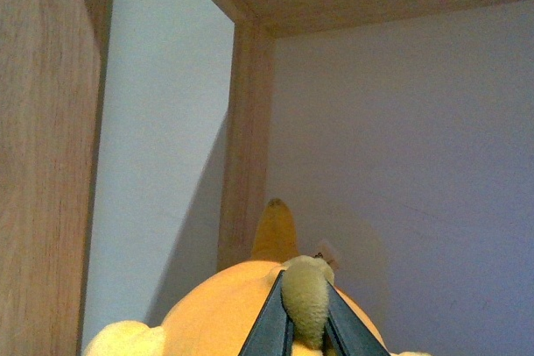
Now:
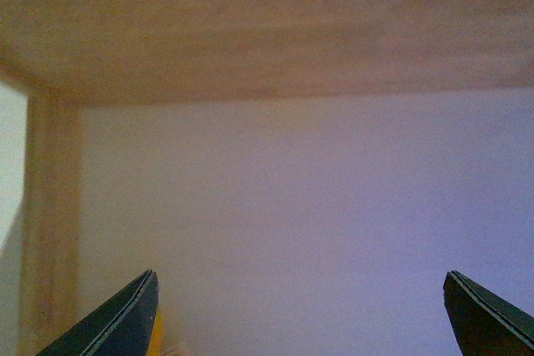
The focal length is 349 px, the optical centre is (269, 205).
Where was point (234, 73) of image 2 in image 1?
out of view
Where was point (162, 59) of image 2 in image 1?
out of view
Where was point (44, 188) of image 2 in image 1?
[244, 112]
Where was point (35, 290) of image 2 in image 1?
[233, 207]
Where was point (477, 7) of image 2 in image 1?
out of view
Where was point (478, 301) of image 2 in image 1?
on the gripper
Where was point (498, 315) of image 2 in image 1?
on the gripper
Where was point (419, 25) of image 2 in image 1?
out of view
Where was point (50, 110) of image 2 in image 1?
[252, 36]
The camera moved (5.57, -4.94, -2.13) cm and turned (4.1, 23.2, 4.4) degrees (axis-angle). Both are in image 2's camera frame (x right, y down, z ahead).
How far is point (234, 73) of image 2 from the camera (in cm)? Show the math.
Same point in image 1: out of view, so can't triangulate
Estimated depth ≈ 33.6 cm
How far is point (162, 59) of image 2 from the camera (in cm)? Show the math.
Same point in image 1: out of view, so can't triangulate
Estimated depth ≈ 30.4 cm
